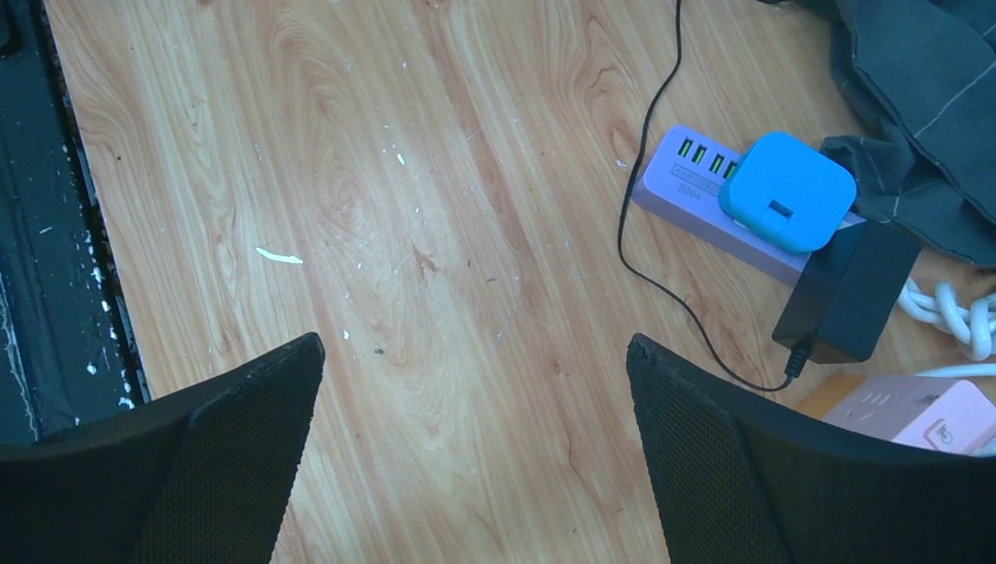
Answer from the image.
Q: If the black adapter were slid sideways to the nearer side edge of the photo, which edge would it reach, left or right?
A: right
Q: Would a sideways shift to the camera's left take the gripper away from or toward the black adapter?
A: away from
Q: A person stands in front of the camera, facing it. Which of their hands, right or left, is nearer to the blue plug?
A: left
